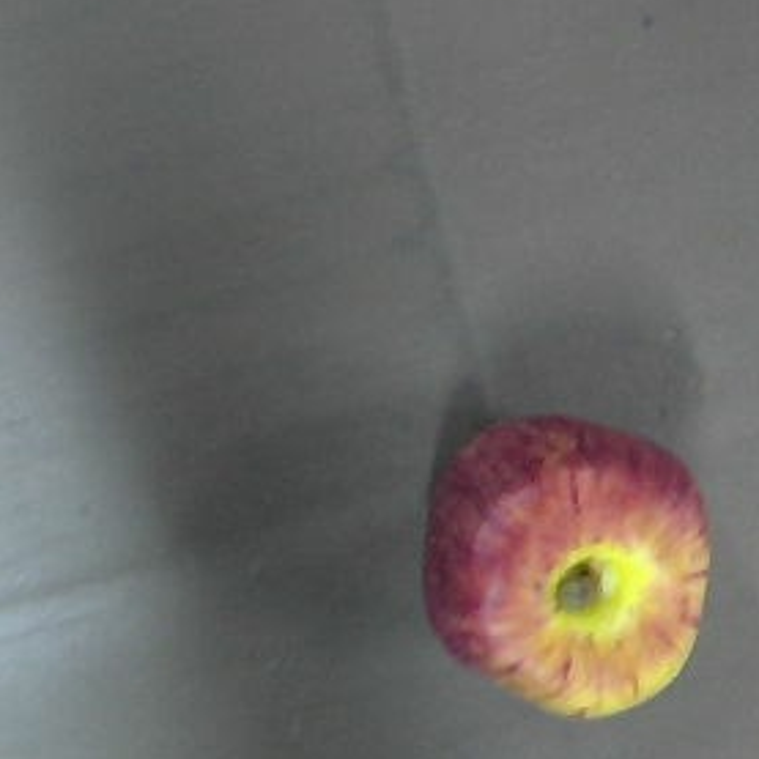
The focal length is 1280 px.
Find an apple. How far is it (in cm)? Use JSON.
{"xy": [565, 563], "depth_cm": 28.5}
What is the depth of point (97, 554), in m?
0.346
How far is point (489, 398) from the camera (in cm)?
33.5
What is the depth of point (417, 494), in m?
0.341
